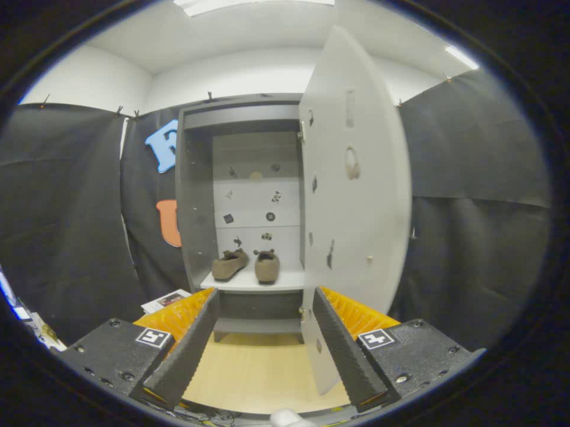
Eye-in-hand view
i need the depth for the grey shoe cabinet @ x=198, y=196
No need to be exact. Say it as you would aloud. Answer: Five hundred eighty-six millimetres.
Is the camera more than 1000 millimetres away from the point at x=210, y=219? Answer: No.
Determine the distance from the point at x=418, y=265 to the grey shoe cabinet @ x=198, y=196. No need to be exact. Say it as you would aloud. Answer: One thousand two hundred seventy-seven millimetres.
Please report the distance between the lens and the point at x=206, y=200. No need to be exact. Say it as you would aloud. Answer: Six hundred seventy-one millimetres.
